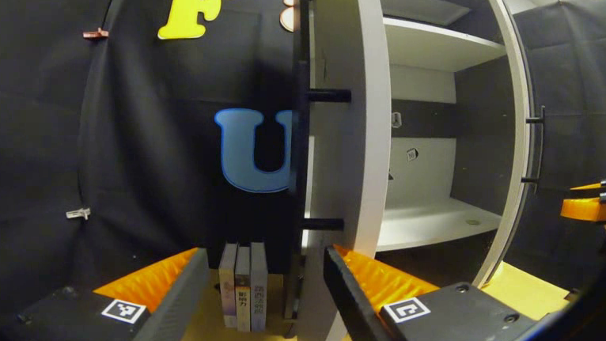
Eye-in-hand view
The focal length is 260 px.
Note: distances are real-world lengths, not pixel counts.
Distance (the spot at column 220, row 206, the spot at column 84, row 197): 0.511m
measured depth of the spot at column 220, row 206: 0.839m
dist the spot at column 79, row 268 to the spot at column 221, row 263: 0.618m
lens-to-spot at column 259, row 210 distance: 0.874m
dist the spot at column 259, row 210 to the spot at column 479, row 101: 0.813m
the spot at column 425, row 100/the spot at column 479, row 101 closer to camera: the spot at column 479, row 101
the spot at column 84, row 197 z distance from camera: 0.643m
the spot at column 221, row 263 depth (from camera): 0.552m
